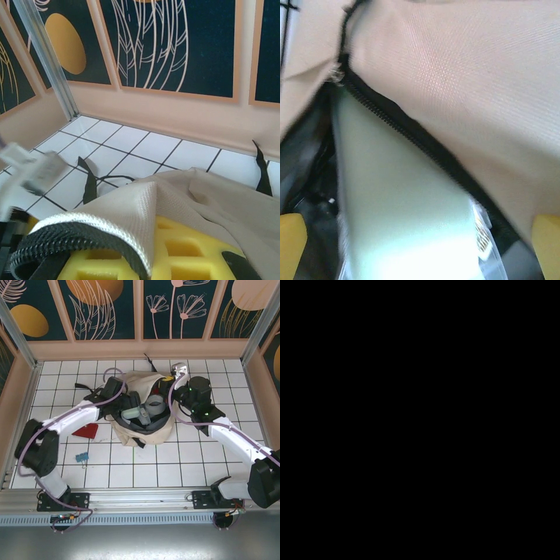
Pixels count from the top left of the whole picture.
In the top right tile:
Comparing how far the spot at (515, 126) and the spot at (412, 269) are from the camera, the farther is the spot at (412, 269).
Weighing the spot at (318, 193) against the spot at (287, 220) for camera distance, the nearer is the spot at (287, 220).
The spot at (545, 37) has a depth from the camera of 7.5 centimetres.
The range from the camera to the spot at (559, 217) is 8.5 centimetres.
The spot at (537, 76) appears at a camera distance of 7.4 centimetres.
